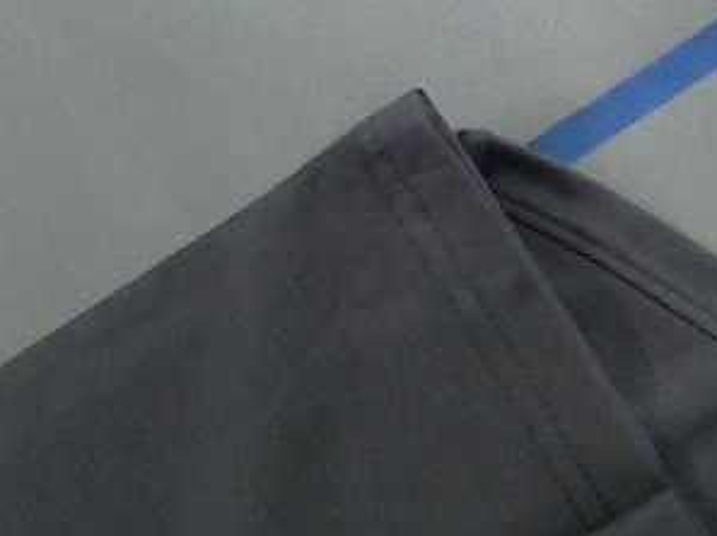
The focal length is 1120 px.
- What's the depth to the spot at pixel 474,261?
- about 25.4 cm
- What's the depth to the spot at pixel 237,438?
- about 26.9 cm
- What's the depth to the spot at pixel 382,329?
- about 26.3 cm
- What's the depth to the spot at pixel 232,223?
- about 27.3 cm
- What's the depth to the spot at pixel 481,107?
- about 26.2 cm
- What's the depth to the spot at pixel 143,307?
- about 27.7 cm
